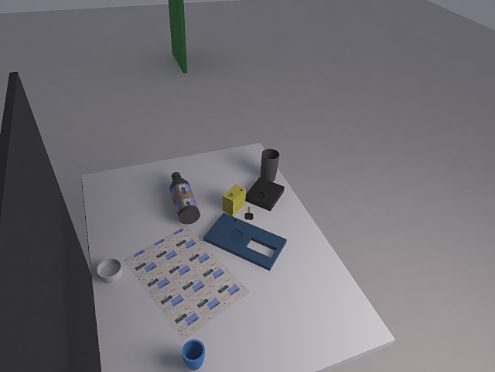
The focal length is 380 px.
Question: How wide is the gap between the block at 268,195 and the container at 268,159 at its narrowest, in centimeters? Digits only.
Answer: 1.0

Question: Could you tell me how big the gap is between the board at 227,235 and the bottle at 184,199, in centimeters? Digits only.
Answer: 4.9

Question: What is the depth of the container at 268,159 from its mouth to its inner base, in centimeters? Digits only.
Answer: 9.9

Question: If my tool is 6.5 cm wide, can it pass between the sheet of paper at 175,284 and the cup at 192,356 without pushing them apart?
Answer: no

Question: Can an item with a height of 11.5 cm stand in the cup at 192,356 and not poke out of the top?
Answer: no

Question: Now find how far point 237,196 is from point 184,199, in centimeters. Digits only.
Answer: 16.1

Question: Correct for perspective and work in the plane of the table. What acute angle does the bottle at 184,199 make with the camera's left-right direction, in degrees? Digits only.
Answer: 70

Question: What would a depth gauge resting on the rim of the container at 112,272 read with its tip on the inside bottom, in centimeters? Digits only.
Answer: 2.1

